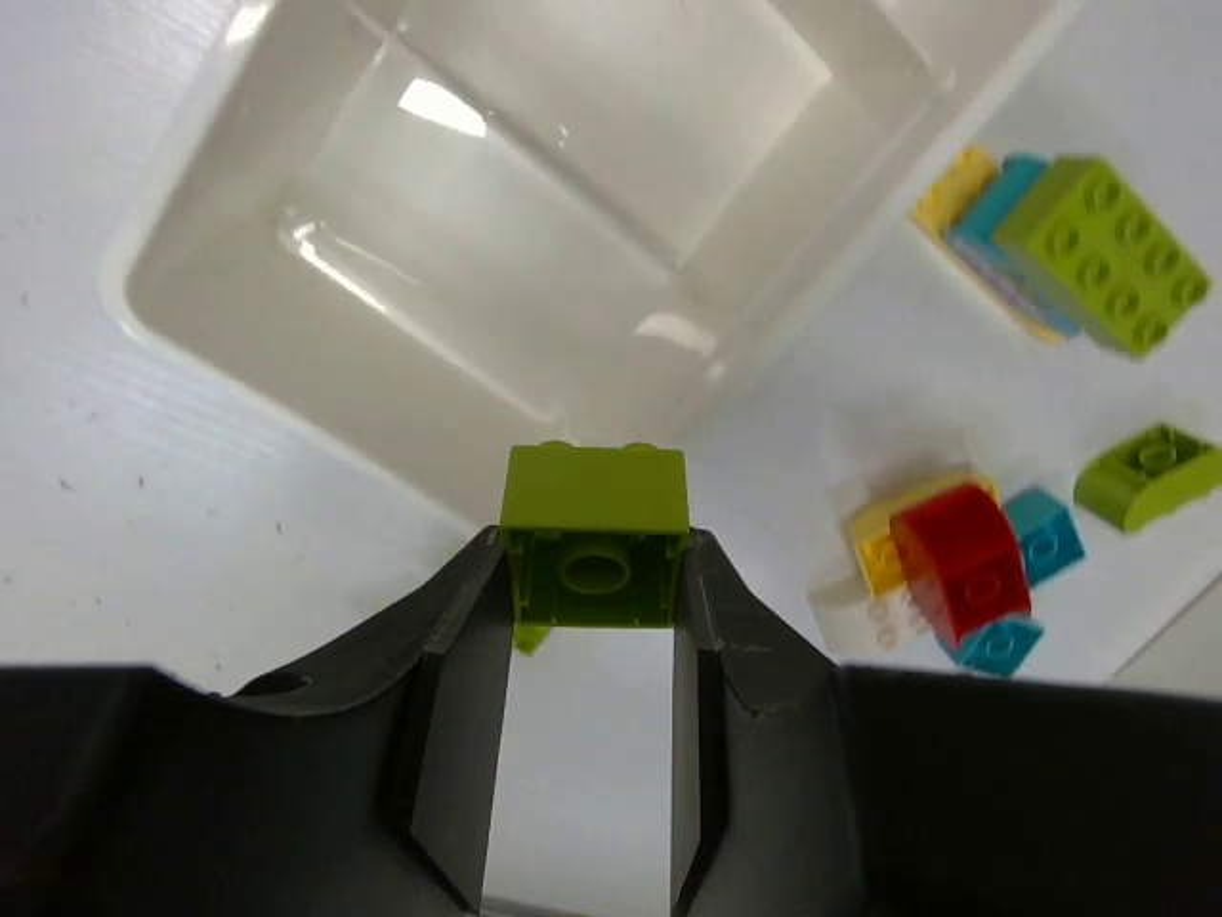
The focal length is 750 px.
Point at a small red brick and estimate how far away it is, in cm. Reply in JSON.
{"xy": [957, 545], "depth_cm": 27.7}
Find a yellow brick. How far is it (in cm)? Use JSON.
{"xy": [871, 524], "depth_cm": 31.7}
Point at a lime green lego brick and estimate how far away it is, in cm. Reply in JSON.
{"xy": [1159, 469], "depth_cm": 31.7}
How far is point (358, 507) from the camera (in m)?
0.297
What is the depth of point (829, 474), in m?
0.321
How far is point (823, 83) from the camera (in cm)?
25.5
